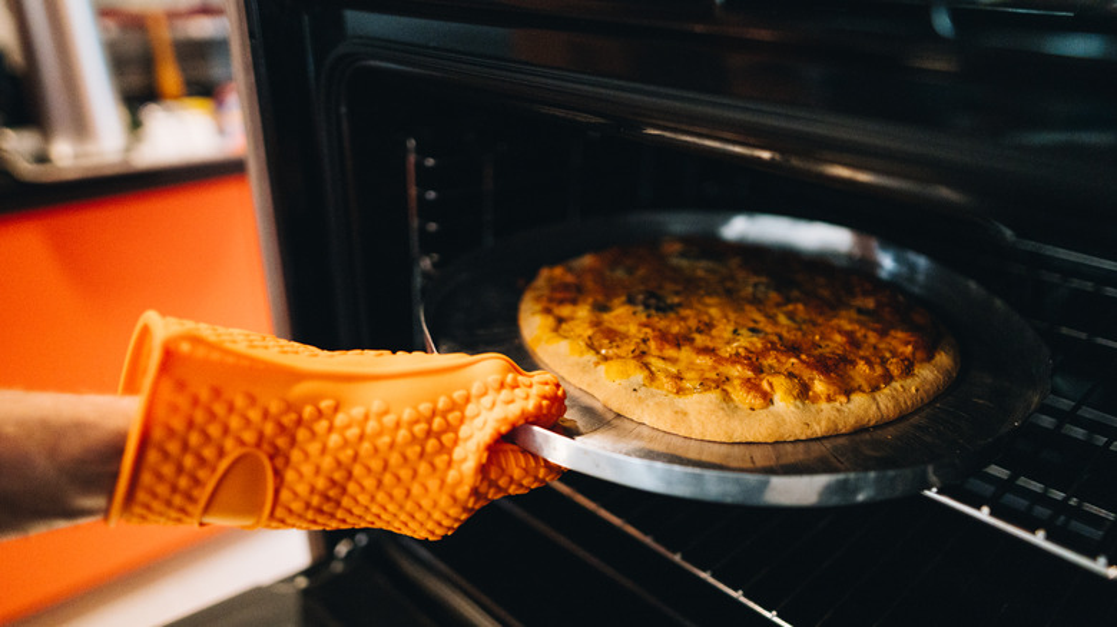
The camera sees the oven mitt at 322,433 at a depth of 38.5 centimeters.
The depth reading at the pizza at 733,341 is 51.4 centimeters.
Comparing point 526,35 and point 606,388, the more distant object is point 606,388.
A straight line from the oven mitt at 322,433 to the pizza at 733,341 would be 26.5 centimeters long.
